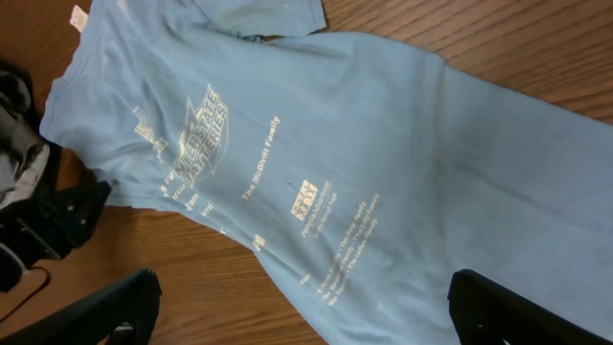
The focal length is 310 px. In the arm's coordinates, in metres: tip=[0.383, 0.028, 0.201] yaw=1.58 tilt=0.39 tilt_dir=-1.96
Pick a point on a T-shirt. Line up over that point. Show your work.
T-shirt: pixel (393, 173)
Where the gripper would land: (386, 150)
Gap right in the image: about 0.008 m
Gap up in the image: about -0.021 m
Image right, in the arm's axes = (cos(yaw), sin(yaw)) = (cos(1.58), sin(1.58)) = (-0.009, 1.000)
Image up, in the arm's axes = (-sin(yaw), cos(yaw)) = (-1.000, -0.009)
Move = gap right * image right + gap up * image up = 0.008 * (-0.009, 1.000) + (-0.021) * (-1.000, -0.009) = (0.021, 0.008) m
Goal = tip + move = (0.383, 0.028) + (0.021, 0.008) = (0.404, 0.036) m
Distance to move = sqrt(0.021^2 + 0.008^2) = 0.022 m
Lined up before moving (within 0.02 m)? 0.022 >= 0.02, so no
